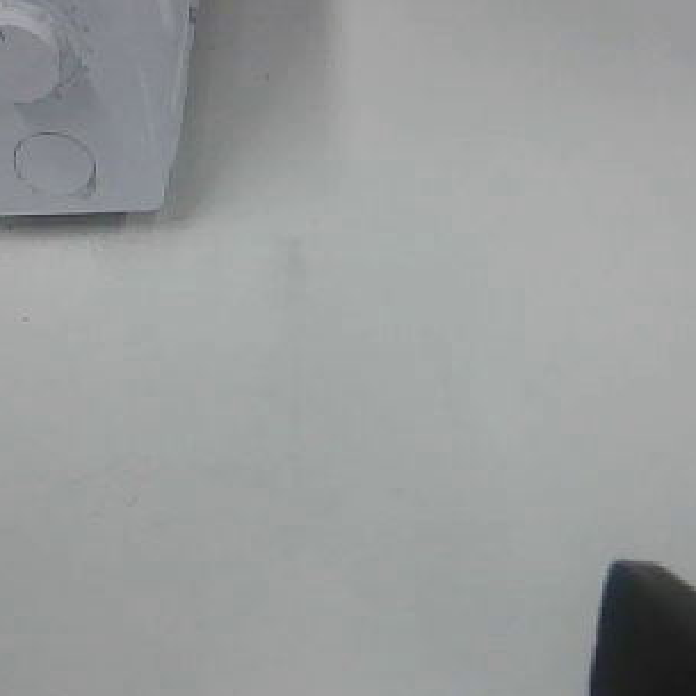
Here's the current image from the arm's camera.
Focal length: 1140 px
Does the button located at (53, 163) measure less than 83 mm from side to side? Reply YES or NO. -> YES
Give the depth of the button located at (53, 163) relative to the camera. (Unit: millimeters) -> 499 mm
